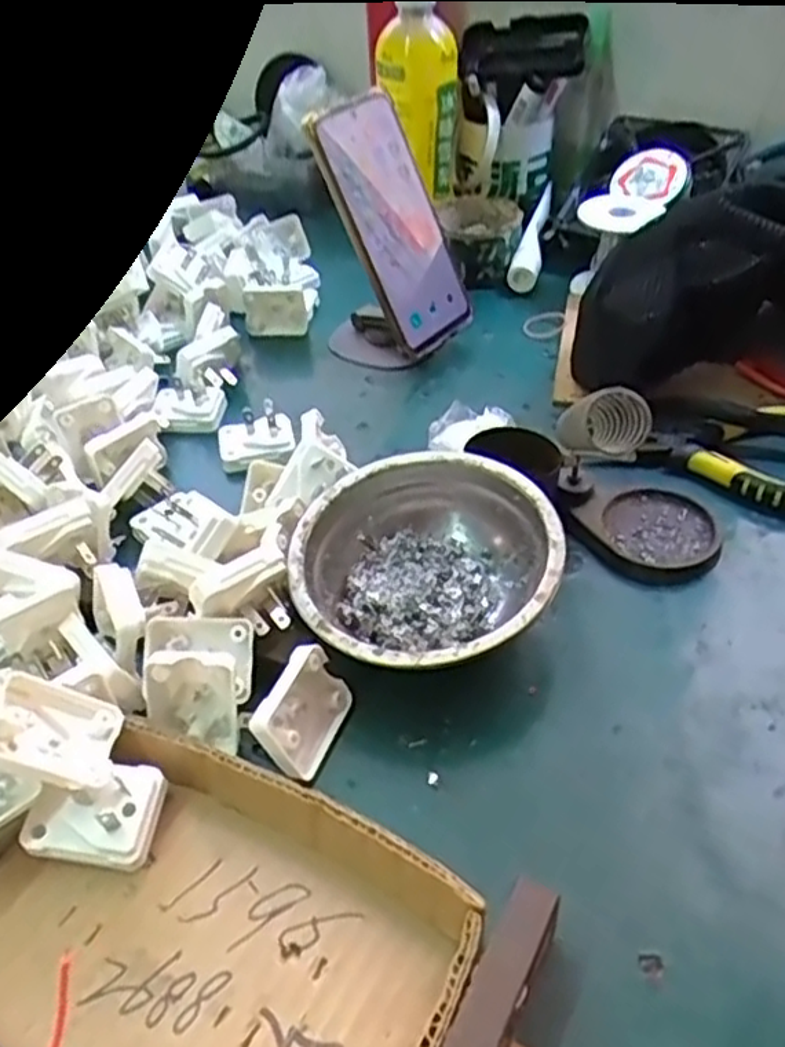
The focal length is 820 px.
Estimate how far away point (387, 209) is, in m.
0.55
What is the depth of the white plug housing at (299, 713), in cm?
35.5
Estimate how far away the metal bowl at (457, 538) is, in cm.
39.8
